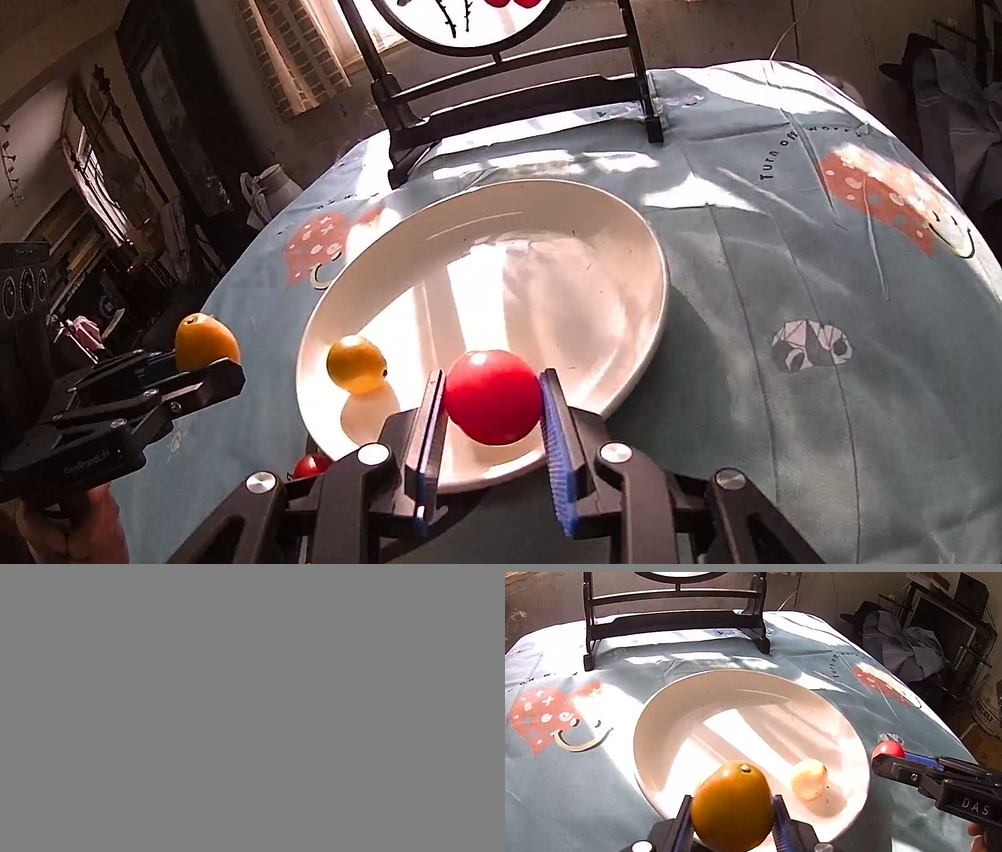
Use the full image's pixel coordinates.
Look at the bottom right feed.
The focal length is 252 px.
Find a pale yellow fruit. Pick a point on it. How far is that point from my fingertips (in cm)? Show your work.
Where the fingertips would meet: at (731, 802), depth: about 13.1 cm
Pale yellow fruit: at (808, 780), depth: about 22.3 cm
Ahead = object depth - fingertip depth = 22.3 - 13.1 = 9.2 cm
Right of the fingertips: about 7.1 cm
Down from the fingertips: about 0.5 cm
Total distance = sqrt(ahead^2 + right^2 + down^2) = sqrt(9.2^2 + 7.1^2 + 0.5^2) = 11.6 cm
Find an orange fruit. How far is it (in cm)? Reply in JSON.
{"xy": [731, 807], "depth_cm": 9.8}
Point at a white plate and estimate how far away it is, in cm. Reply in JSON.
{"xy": [731, 694], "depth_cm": 33.7}
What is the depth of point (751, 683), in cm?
34.7
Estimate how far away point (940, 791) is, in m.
0.11
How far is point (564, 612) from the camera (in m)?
0.78
